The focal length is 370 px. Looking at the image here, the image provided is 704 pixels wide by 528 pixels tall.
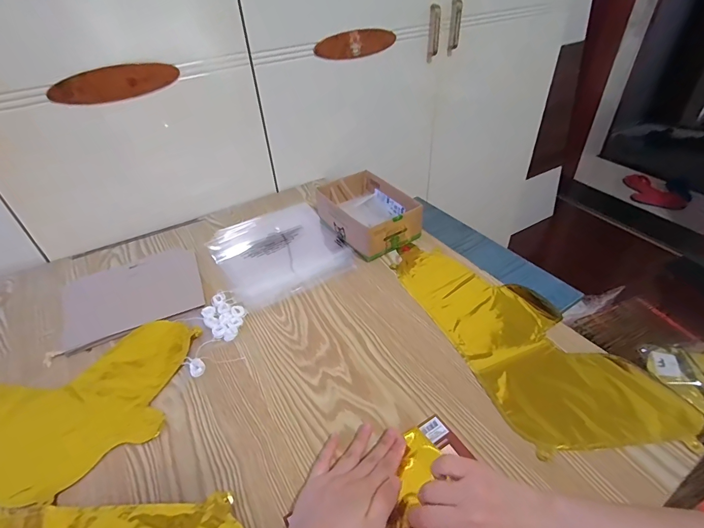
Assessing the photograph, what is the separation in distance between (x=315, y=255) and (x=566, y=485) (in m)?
0.48

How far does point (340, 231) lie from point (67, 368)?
46.6 centimetres

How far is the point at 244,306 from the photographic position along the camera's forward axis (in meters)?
0.58

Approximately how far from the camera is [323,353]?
51.1 centimetres

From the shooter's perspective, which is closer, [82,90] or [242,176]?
[82,90]

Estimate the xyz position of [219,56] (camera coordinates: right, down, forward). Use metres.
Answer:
(-0.241, -0.380, 0.681)

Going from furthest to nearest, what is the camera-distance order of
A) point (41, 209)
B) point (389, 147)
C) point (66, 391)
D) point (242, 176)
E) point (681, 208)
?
point (681, 208), point (389, 147), point (242, 176), point (41, 209), point (66, 391)

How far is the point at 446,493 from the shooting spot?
1.041 ft

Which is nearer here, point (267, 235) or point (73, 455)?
point (73, 455)

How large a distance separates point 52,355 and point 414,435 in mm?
506

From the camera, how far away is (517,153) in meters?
1.54

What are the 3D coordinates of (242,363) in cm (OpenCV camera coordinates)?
(-14.8, 13.4, 50.3)

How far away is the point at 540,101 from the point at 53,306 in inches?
57.59

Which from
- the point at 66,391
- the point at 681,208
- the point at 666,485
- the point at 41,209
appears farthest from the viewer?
the point at 681,208

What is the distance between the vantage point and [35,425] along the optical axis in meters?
0.45

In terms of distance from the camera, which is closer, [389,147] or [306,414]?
[306,414]

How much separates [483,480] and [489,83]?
4.489 feet

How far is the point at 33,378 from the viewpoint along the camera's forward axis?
0.49 meters

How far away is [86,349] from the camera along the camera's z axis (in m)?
0.54

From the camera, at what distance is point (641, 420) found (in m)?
0.42

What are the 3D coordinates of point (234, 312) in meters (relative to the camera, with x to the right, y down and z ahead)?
(-0.178, 0.073, 0.565)

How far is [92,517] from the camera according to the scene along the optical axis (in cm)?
36.6

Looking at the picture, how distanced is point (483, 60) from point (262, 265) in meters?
1.12
